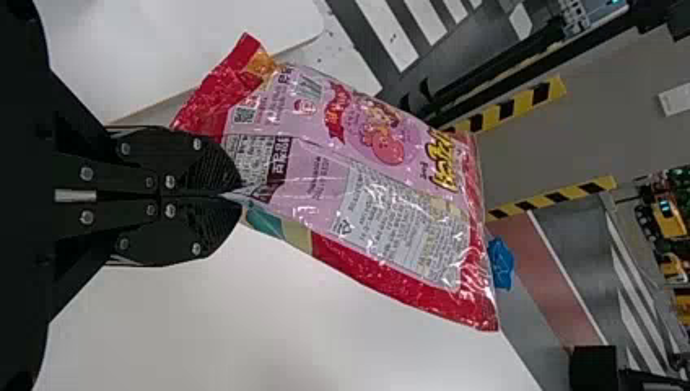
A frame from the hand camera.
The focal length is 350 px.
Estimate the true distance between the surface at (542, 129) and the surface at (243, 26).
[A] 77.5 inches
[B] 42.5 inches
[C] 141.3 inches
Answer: A
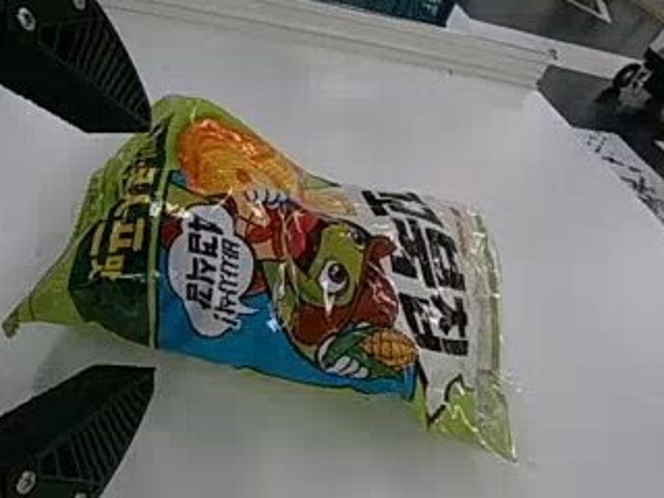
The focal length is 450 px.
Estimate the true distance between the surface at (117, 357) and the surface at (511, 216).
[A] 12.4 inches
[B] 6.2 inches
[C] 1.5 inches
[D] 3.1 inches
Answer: A
